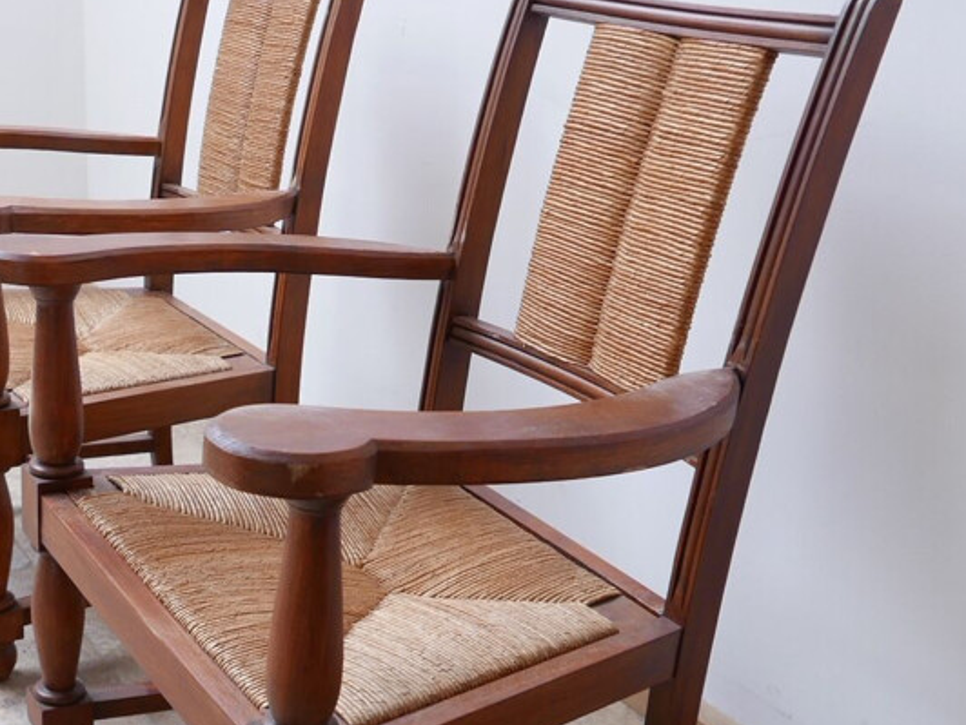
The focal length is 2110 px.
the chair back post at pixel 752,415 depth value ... 175.2 cm
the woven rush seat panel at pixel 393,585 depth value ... 185.3 cm
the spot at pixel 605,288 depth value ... 189.4 cm
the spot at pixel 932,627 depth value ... 194.9 cm
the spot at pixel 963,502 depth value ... 189.7 cm
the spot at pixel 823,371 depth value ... 200.6 cm
